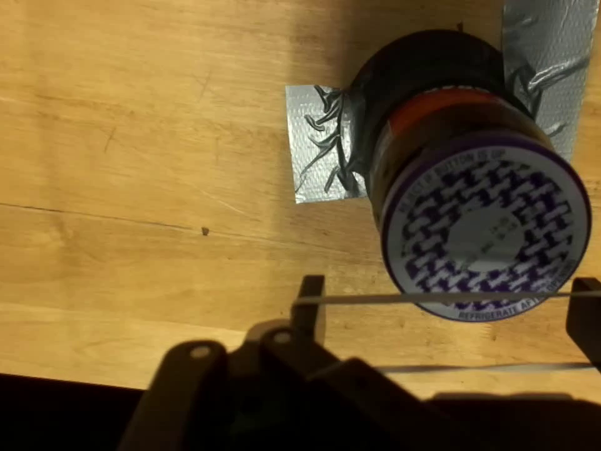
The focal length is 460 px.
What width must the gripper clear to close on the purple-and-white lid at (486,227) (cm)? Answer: 6.3 cm
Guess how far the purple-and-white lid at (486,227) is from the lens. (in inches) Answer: 5.6 in
